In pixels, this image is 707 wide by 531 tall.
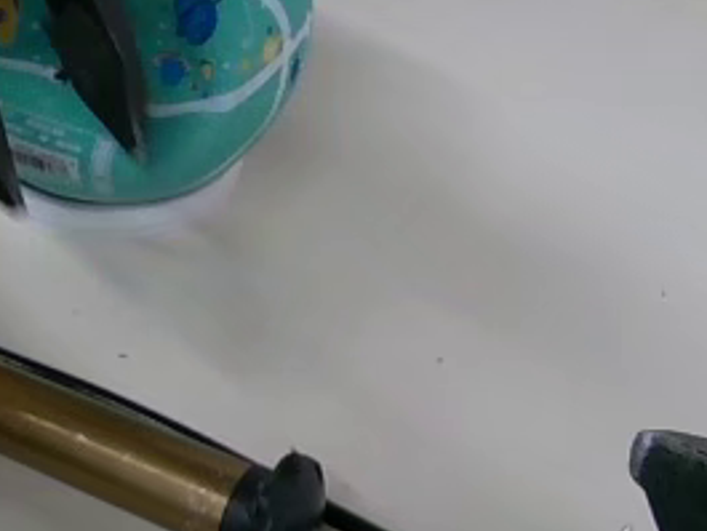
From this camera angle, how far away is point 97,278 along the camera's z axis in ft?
1.322

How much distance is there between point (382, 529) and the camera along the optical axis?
1.039 feet

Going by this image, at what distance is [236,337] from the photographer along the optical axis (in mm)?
385

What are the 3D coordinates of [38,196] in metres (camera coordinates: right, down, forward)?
(-0.130, -0.029, 0.423)

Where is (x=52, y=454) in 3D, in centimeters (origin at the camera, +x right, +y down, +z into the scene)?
(-9.3, 5.8, 31.0)

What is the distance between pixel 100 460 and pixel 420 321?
0.144 metres

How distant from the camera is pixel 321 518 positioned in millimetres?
298

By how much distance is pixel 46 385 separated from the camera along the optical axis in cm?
32.4

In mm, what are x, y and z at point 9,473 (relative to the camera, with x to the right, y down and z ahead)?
(-112, 67, 324)

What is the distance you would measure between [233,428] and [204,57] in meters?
0.129

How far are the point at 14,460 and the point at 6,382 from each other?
0.025m

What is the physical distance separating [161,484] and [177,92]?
146mm

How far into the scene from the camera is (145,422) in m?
0.315

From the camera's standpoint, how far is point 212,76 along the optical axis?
0.372 meters

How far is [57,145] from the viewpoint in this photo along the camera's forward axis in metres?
0.380

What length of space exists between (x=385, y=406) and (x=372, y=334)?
37mm

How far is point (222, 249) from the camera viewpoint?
42.5cm
